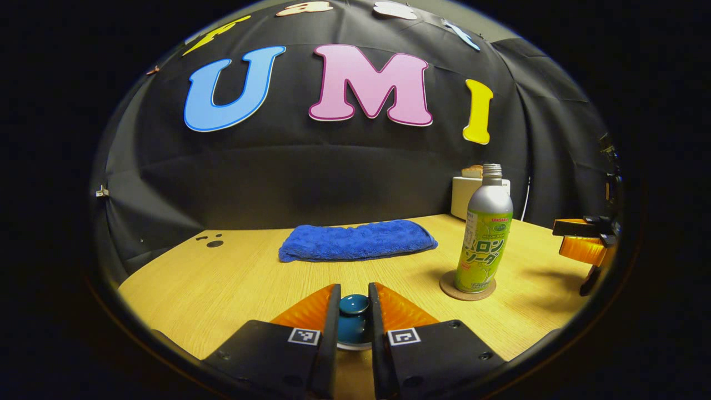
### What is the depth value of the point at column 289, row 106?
35.7 centimeters

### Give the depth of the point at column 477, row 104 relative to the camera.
41.8 centimeters

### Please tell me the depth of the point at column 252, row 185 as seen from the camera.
41.2 centimeters

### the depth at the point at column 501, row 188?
15.0 centimeters

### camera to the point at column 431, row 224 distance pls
47.1 centimeters

